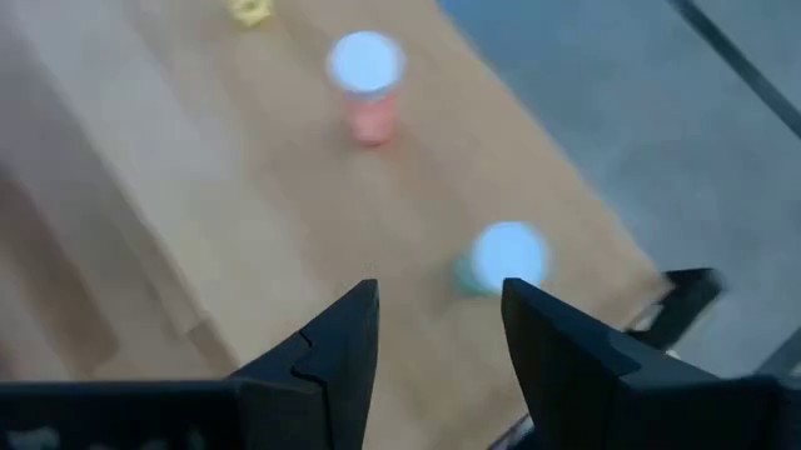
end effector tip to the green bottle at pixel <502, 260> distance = 44 mm
